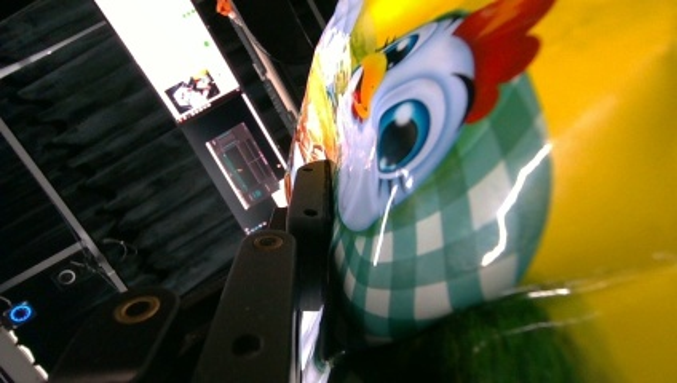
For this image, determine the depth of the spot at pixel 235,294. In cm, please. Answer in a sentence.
Seen from the camera, the spot at pixel 235,294 lies at a depth of 6.7 cm.
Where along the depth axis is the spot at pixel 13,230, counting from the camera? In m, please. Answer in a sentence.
From the lens, the spot at pixel 13,230 is about 1.904 m away.
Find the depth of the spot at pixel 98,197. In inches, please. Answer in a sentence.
Along the camera's viewing axis, the spot at pixel 98,197 is 80.4 in out.
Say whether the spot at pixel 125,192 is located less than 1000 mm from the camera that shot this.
Nope.
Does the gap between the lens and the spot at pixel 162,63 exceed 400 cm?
Nope.
